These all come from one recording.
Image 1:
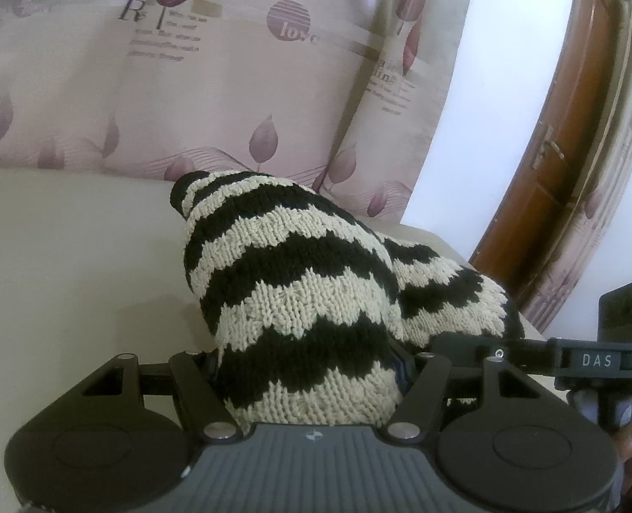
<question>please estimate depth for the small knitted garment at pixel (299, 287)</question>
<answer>Around 9.7 centimeters.</answer>
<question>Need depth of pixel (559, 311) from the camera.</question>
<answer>About 129.4 centimeters.</answer>
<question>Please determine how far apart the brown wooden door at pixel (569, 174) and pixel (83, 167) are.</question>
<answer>Around 155.1 centimeters.</answer>
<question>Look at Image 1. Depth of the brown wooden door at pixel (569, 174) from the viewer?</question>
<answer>Roughly 95.0 centimeters.</answer>
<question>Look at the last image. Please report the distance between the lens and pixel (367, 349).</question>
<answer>Roughly 8.9 centimeters.</answer>
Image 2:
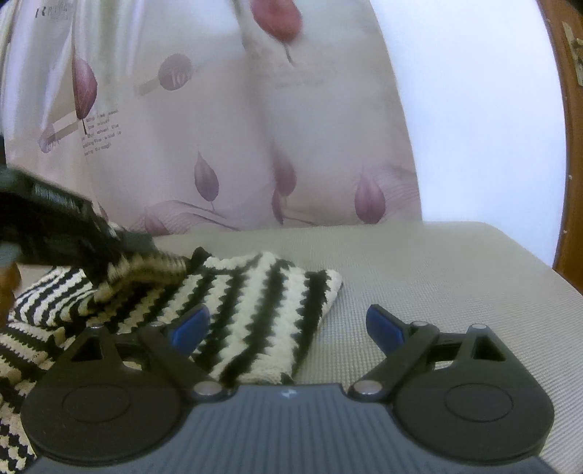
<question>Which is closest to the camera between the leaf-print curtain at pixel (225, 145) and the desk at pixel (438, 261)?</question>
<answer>I'd say the desk.</answer>
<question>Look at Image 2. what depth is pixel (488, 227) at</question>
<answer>Pixel (488, 227) sits about 39.4 centimeters away.</answer>
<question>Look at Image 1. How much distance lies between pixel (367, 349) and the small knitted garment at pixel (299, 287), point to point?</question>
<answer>It's about 2.8 centimeters.</answer>
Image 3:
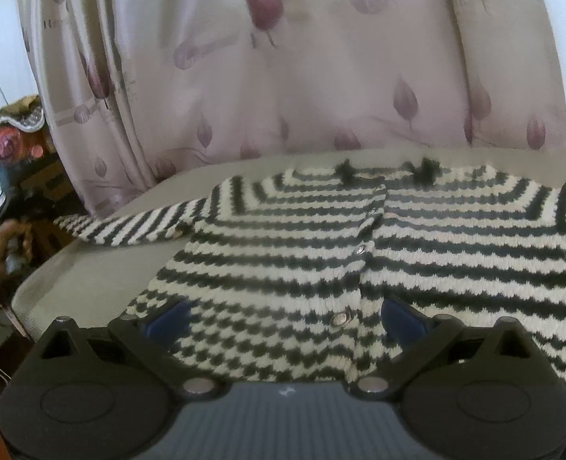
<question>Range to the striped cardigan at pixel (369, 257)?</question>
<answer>Estimated at 26.3 centimeters.</answer>
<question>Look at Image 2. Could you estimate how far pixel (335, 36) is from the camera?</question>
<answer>34.3 centimeters, roughly.</answer>
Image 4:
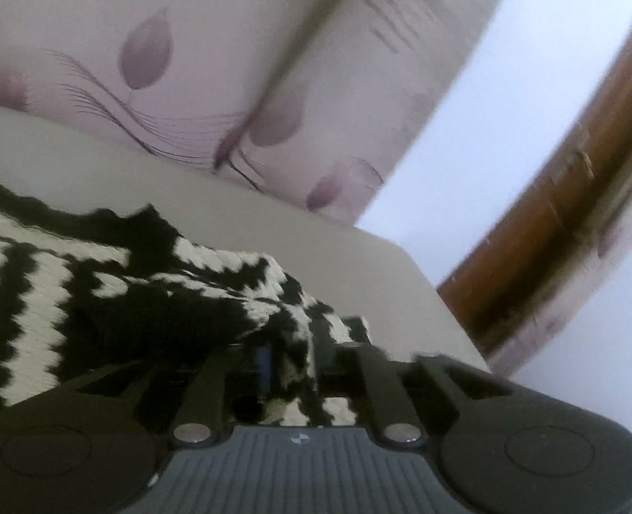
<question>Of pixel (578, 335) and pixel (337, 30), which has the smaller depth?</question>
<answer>Pixel (337, 30) is the nearer one.</answer>
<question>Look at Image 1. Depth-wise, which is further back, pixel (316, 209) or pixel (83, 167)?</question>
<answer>That's pixel (83, 167).</answer>
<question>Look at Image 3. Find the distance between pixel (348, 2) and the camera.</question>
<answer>Somewhere near 40.7 centimeters.</answer>
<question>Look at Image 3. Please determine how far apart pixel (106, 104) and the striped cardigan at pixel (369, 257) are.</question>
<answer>It's about 80.5 centimeters.</answer>
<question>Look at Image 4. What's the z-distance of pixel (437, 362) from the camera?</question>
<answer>That's 9.0 centimeters.</answer>
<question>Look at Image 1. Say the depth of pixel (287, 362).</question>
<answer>The depth is 8.4 centimeters.</answer>
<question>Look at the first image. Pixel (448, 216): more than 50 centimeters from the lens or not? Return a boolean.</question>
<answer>True</answer>
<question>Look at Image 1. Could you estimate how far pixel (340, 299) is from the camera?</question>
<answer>Maybe 9.7 centimeters.</answer>
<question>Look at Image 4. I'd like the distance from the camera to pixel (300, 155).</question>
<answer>41.3 centimeters or so.</answer>
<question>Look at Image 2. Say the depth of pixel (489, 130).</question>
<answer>It's roughly 37.5 centimeters from the lens.</answer>
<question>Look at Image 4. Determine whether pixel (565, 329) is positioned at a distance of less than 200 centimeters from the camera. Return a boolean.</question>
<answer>True</answer>
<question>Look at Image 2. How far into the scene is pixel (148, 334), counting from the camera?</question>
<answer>7.8 centimeters from the camera.</answer>
